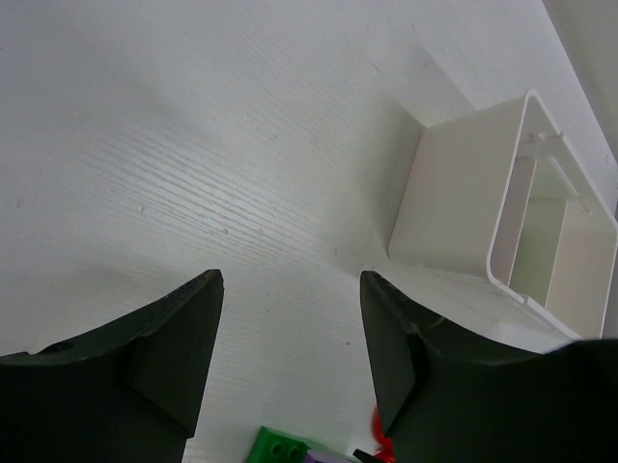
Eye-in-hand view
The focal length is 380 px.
Tell me the distance between the camera and point column 15, row 261. I need it in cm. Number only.
Answer: 16.1
is point column 357, row 436 more distant from the lens than point column 149, row 68
Answer: yes
Pick the nearer of point column 56, row 317 and point column 250, row 135.
Answer: point column 56, row 317
What depth does the camera see point column 94, row 261 at? I need it in cm. Number only.
Answer: 18.0
Please report the distance between the lens and point column 393, row 85. I need it in cm. Number only.
Answer: 30.7
Judging from the image, how far is point column 357, row 436 from point column 250, row 135? I need it in cm. Number only.
Answer: 24.5
Point column 149, row 68 and point column 393, row 85: distance? I need it in cm. Number only.
Answer: 19.4
